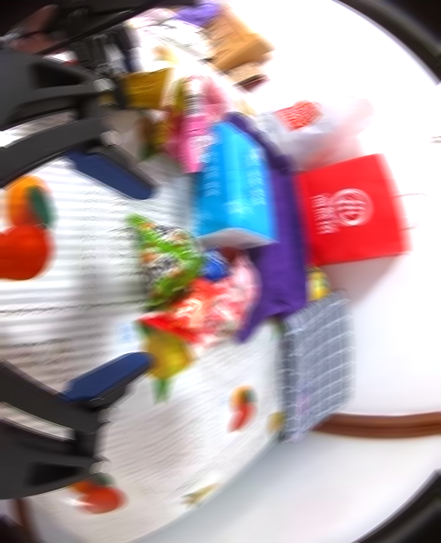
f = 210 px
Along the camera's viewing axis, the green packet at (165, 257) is 16.1 cm out.
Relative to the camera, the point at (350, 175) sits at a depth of 35.1 cm.
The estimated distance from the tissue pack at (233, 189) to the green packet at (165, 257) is 10.6 cm.
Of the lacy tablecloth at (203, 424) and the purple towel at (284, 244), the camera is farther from the purple towel.
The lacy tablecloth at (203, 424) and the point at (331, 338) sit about 37.2 cm from each other.
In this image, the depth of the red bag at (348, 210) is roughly 36.5 cm.
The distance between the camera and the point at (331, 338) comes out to 42.7 cm.
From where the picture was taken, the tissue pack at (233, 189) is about 20.6 cm away.
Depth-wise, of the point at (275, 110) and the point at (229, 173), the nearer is the point at (229, 173).
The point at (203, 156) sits 17.5 cm from the camera.
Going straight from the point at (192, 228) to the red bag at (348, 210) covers 35.8 cm.
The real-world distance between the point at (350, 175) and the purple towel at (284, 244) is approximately 23.6 cm.
